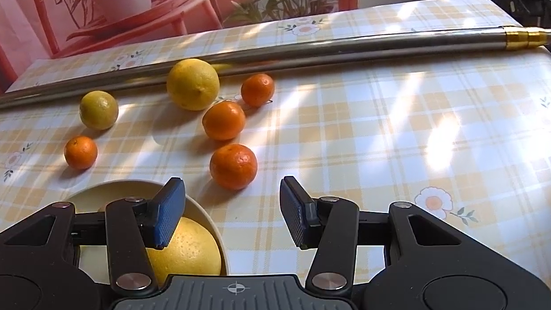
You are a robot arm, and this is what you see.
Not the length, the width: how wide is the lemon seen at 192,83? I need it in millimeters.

about 56 millimeters

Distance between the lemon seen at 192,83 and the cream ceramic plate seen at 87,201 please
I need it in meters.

about 0.155 meters

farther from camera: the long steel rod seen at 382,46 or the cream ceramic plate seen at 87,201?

the long steel rod

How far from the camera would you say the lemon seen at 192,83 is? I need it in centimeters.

about 33.5 centimeters

